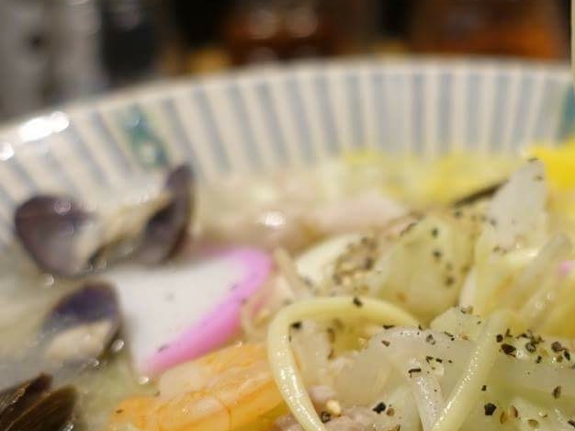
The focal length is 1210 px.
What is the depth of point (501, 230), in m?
0.243
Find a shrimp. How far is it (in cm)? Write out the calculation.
Location: (205, 397)
Edges: (116, 427), (272, 375)
Apparent size = √((272 - 116)² + (427 - 375)²) = 164 px
True size ≈ 3.0 cm
Distance from the camera = focal length × true size / apparent size = 1210 × 3.0 / 164 = 22.1 cm
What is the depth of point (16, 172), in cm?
29.0
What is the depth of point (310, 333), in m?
0.231
